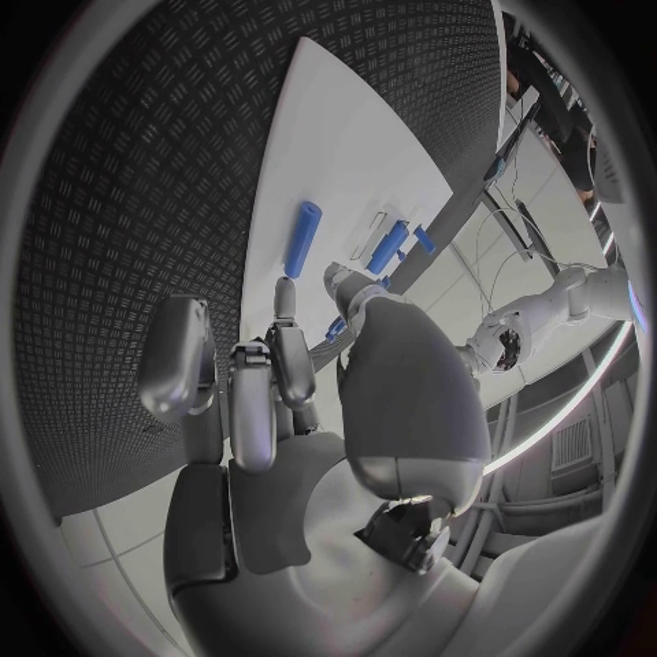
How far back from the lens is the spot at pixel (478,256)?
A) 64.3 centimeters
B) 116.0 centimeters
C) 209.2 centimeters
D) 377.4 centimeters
B
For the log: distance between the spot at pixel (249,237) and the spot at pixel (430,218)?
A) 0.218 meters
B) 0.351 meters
B
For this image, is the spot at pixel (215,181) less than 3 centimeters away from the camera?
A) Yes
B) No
B
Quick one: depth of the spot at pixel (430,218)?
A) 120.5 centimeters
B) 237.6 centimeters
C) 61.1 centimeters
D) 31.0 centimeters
D
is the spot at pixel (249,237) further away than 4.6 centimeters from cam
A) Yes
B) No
A
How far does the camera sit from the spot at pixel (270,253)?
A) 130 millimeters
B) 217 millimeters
A
